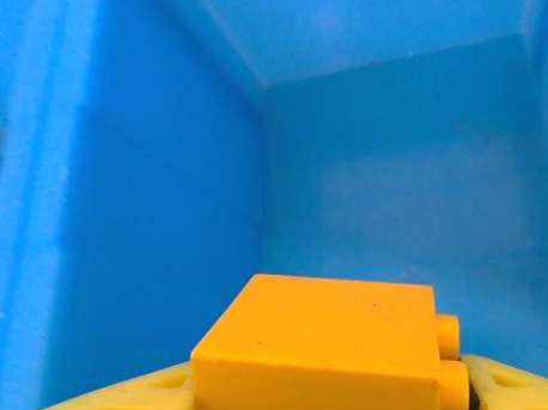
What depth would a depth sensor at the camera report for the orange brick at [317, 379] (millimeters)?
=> 67 mm.
